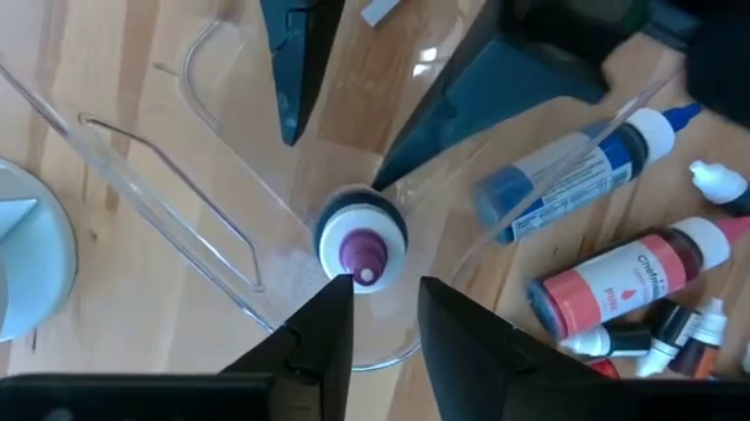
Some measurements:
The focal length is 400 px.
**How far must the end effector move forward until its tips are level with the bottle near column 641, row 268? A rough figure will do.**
about 8 centimetres

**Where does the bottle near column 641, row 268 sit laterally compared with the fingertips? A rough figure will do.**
right by 13 centimetres

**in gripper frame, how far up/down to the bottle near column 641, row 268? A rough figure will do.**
down by 3 centimetres

